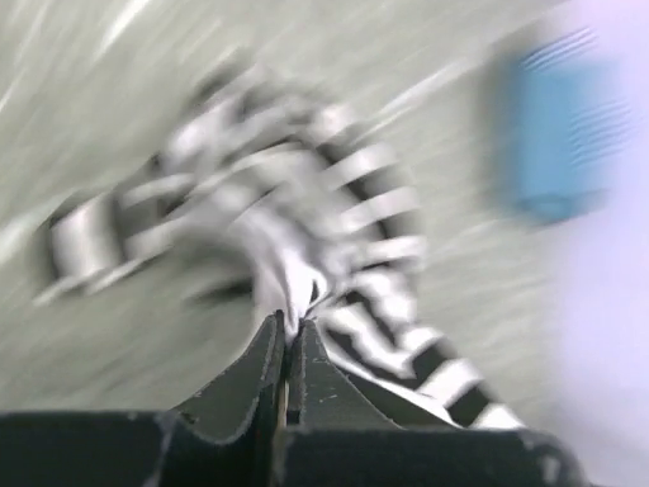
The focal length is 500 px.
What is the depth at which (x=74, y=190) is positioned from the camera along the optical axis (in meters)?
0.28

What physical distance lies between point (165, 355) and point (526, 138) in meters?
0.49

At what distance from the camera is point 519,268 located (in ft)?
2.13

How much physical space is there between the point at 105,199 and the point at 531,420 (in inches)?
24.39

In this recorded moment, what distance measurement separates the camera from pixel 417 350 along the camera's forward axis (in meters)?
0.33

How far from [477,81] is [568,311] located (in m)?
0.39

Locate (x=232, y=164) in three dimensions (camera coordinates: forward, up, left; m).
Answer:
(0.320, 0.050, 0.059)

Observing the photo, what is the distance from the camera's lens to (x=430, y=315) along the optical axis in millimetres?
516

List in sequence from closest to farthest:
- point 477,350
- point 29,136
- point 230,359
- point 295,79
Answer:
point 29,136
point 230,359
point 295,79
point 477,350

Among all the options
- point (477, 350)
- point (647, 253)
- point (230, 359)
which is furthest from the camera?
point (647, 253)

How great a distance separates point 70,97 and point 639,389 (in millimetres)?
760

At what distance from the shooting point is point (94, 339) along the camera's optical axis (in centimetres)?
29.0

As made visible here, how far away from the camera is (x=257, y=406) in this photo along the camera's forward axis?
0.264 feet

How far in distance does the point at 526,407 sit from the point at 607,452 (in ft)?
0.54

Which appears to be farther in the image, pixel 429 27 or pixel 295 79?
pixel 429 27

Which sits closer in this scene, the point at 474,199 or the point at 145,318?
the point at 145,318

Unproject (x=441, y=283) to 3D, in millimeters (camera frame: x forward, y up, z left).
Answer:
(529, -43, -125)

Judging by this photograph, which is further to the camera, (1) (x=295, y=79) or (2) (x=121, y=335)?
(1) (x=295, y=79)

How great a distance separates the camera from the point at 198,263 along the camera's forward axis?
337 mm

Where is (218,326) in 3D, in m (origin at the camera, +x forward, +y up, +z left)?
(0.347, -0.059, 0.075)

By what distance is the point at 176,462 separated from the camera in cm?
3.8

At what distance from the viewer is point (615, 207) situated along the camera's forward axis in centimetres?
72.6

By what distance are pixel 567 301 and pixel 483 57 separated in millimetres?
390
